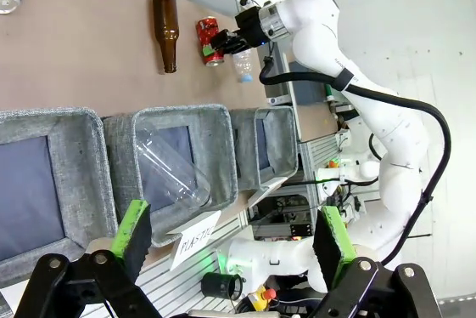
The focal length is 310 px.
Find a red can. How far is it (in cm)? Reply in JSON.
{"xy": [207, 26], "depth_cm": 79.1}
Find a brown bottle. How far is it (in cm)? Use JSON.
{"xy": [165, 12], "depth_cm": 64.1}
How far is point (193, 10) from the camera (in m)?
0.810
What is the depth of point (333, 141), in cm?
243.4
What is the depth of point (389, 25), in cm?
265.7
